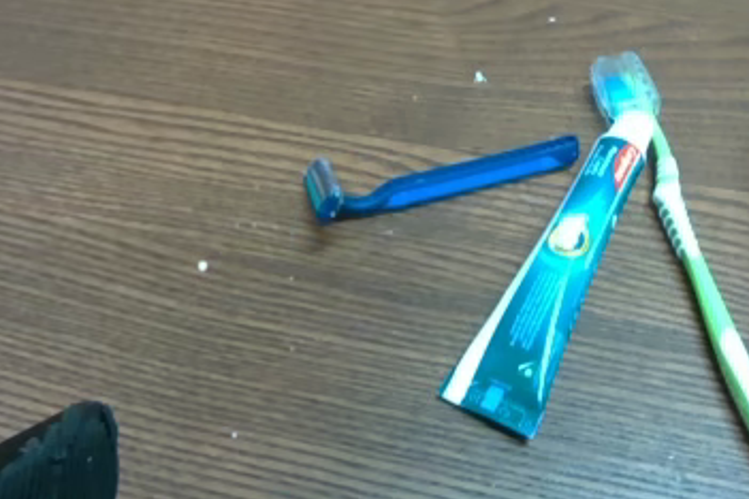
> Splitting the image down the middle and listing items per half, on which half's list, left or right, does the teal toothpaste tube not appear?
left
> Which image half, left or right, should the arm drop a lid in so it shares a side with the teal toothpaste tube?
right
